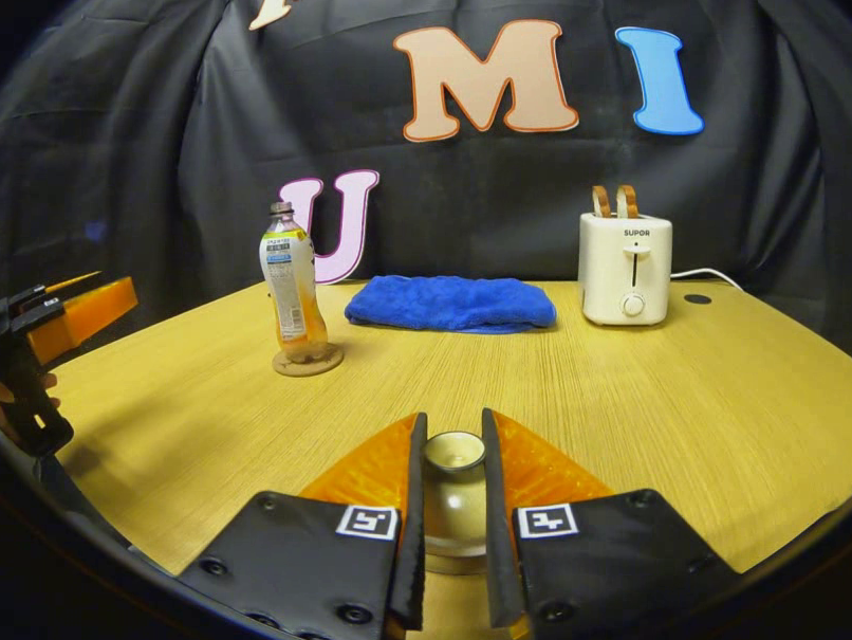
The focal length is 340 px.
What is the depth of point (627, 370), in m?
0.337
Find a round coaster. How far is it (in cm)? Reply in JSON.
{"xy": [296, 369], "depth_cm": 36.4}
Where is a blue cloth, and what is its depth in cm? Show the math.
Position in the image: (446, 303)
Edges: (351, 300), (554, 308)
Span in pixels = √((554 - 351)² + (308 - 300)²) = 203 px
True span ≈ 32.6 cm
Depth = focal length · true span / span in pixels = 340 · 32.6 / 203 = 54.6 cm
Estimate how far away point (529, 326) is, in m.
0.487
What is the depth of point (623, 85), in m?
0.561
